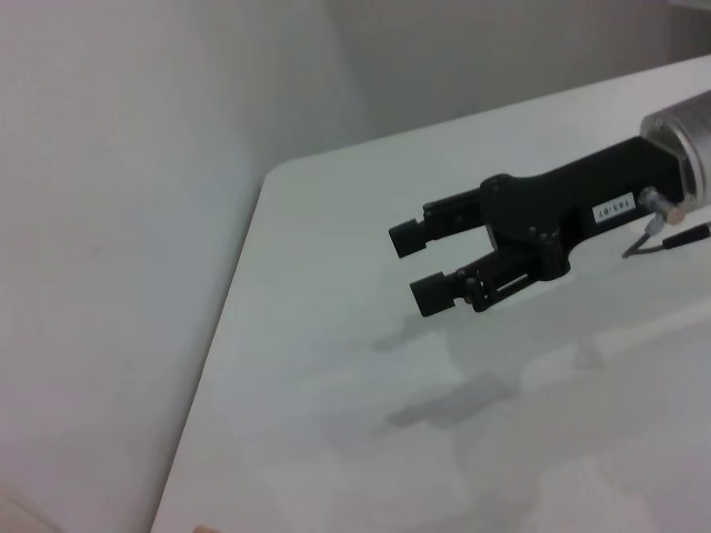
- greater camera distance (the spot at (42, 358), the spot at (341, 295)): spot at (341, 295)
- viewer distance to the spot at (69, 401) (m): 0.40
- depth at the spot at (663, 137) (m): 0.36
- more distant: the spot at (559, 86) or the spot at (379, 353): spot at (559, 86)
